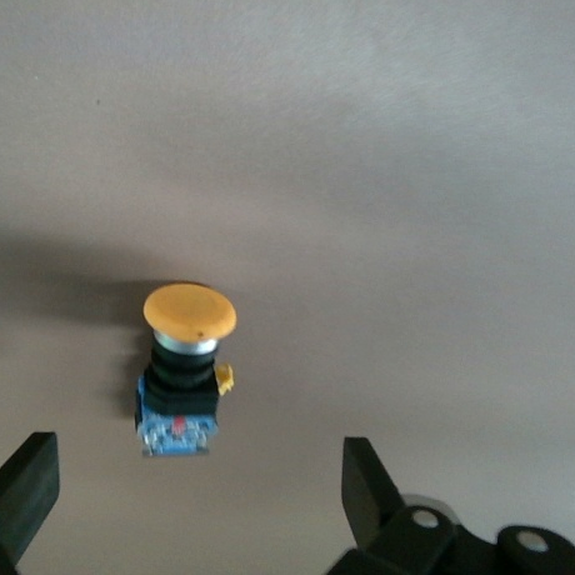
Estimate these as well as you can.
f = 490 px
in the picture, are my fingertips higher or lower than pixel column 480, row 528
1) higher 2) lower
1
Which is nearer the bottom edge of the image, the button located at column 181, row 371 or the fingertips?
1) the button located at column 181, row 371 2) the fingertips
2
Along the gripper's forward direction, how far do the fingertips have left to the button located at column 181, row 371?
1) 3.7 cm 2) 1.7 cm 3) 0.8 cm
1
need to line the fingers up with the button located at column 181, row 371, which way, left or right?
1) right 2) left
2
